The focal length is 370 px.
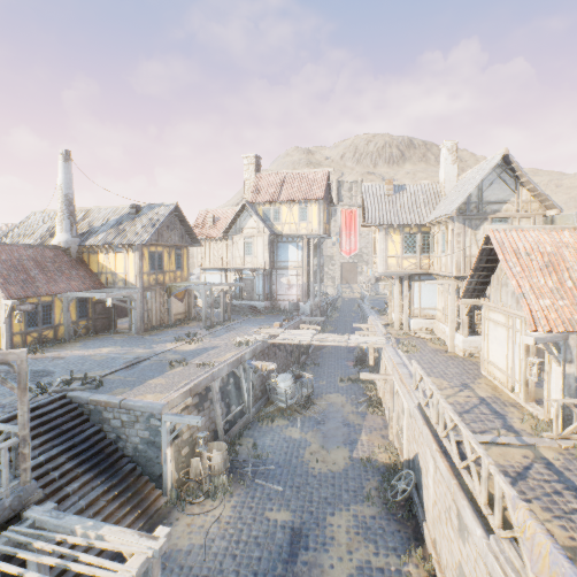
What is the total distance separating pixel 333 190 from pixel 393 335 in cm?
5140

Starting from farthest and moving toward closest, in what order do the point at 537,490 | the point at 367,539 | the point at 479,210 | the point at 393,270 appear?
the point at 393,270
the point at 479,210
the point at 367,539
the point at 537,490

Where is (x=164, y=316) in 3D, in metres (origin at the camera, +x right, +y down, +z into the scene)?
(-8.94, 1.97, 26.87)

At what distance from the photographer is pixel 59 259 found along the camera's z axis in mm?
23606

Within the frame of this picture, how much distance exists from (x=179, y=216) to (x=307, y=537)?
22.2 m

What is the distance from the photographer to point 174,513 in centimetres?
1236

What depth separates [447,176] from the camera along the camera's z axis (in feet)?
75.9

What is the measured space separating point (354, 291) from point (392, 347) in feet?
107

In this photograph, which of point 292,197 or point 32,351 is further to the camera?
point 292,197

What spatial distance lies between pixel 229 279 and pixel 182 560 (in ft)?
88.9

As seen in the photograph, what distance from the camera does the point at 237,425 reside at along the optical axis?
17634 millimetres

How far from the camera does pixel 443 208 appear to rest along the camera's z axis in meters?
20.0

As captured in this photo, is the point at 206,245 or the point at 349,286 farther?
the point at 349,286

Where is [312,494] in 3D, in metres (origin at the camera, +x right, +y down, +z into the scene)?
(0.83, 7.16, 13.19)

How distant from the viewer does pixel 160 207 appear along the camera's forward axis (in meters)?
26.2

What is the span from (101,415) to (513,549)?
41.7 feet

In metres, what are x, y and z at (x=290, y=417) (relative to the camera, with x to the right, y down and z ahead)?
(0.10, 6.62, 19.33)

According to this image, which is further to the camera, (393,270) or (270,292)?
(270,292)

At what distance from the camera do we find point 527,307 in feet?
34.3

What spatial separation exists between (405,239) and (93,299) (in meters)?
20.6

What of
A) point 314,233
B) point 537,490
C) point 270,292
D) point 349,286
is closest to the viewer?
point 537,490

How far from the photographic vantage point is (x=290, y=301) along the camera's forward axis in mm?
32045

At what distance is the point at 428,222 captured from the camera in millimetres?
21308
